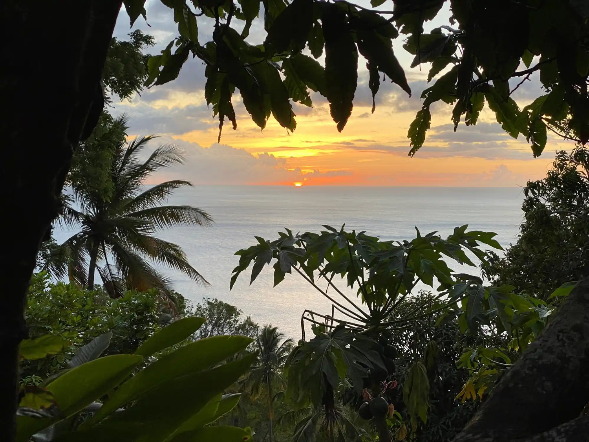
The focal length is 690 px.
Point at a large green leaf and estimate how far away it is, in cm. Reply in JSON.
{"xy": [172, 369], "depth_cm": 156.0}
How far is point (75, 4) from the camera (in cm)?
145.5
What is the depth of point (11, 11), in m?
1.451
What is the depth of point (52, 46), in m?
1.454
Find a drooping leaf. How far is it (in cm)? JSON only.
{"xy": [339, 65], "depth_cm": 155.7}
